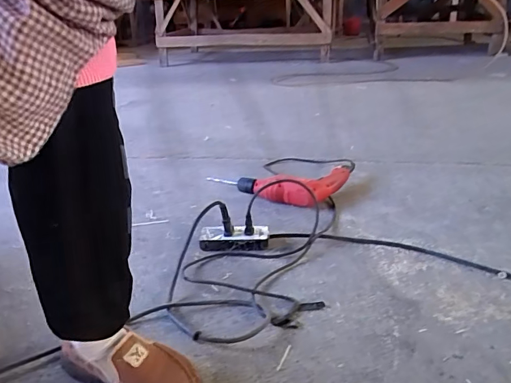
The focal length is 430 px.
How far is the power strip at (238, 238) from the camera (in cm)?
89.9
